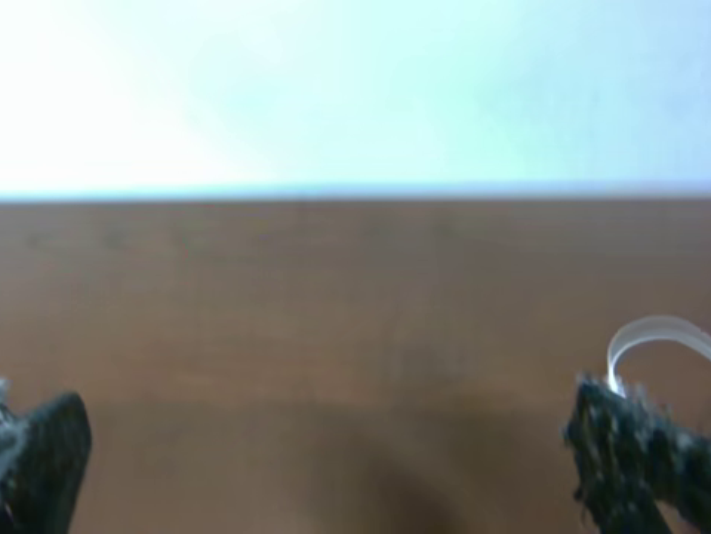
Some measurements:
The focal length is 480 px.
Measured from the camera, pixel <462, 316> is 19.3 inches away.
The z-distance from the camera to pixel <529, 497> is 13.6 inches.
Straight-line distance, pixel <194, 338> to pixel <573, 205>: 20.0 inches.
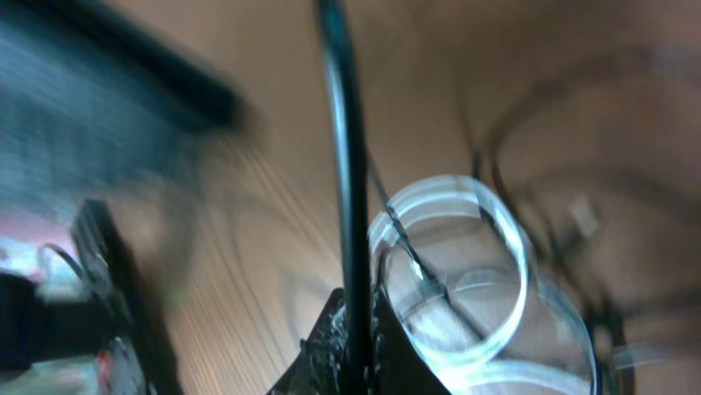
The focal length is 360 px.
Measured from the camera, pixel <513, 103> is 8.9 inches away.
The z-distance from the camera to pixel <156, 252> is 16.5 inches.
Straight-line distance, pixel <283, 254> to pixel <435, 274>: 5.4 inches.
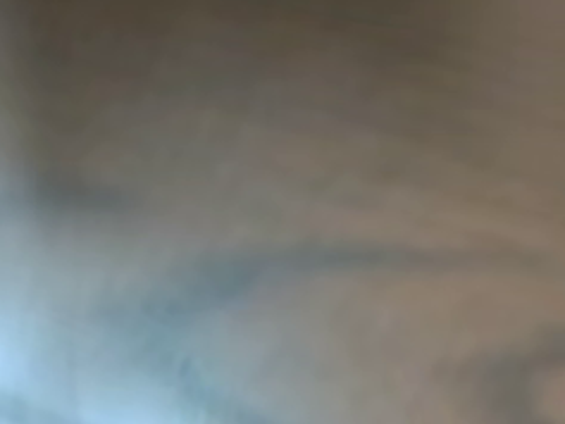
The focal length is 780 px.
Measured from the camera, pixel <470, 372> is 9.3 inches away.
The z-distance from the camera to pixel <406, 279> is 8.9 inches.
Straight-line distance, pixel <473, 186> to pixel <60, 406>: 5.2 inches.
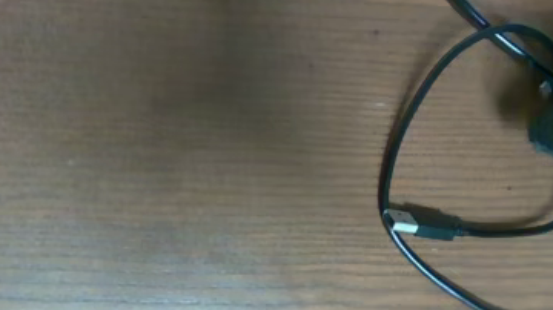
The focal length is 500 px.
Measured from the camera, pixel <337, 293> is 9.0 inches away.
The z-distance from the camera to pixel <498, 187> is 10.0 inches.
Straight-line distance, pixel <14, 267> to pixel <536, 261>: 9.8 inches.
